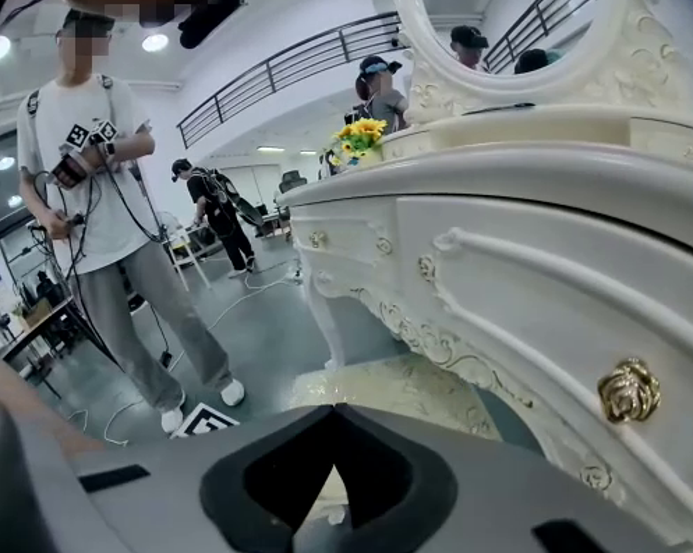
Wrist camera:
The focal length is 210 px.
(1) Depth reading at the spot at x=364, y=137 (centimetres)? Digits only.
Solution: 54.9
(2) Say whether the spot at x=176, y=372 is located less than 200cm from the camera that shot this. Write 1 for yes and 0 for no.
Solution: 1
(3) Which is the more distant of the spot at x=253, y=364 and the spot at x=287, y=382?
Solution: spot at x=253, y=364
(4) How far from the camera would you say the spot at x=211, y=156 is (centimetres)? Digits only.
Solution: 442.9
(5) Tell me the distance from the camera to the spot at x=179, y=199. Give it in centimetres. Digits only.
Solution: 440.0
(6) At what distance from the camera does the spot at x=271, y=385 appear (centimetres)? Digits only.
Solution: 96.6
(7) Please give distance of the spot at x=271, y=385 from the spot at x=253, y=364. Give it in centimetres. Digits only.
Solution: 23.1
